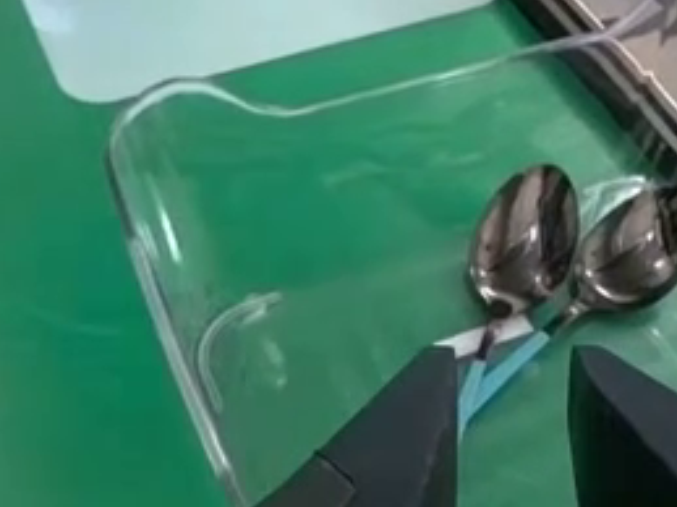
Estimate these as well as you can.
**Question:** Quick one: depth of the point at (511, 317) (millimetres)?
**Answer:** 325 millimetres

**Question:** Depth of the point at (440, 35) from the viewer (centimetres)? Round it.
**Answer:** 45 centimetres

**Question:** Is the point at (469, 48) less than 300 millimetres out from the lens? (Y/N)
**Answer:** N

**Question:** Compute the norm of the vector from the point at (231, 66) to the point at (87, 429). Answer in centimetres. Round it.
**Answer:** 19 centimetres

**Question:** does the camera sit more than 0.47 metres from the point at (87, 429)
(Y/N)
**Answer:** N

